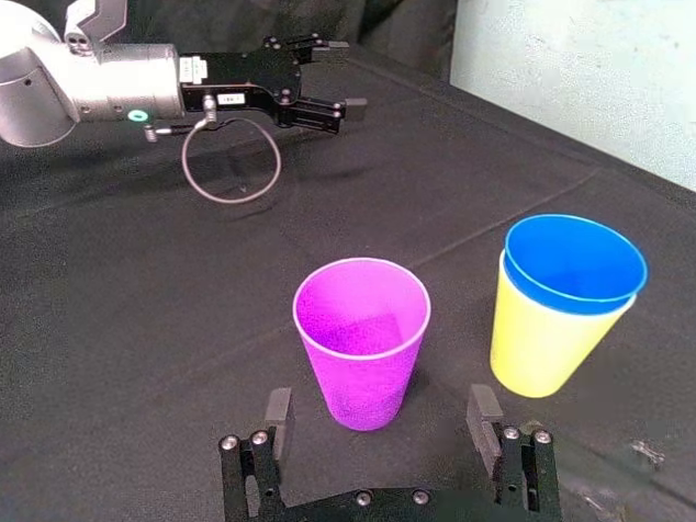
the yellow-green cup located at (538, 344) depth estimate:
8.3 inches
the purple cup located at (361, 339) depth from viewpoint:
10.1 inches
depth diff the surface at (572, 162) - the surface at (574, 469):
9.2 inches
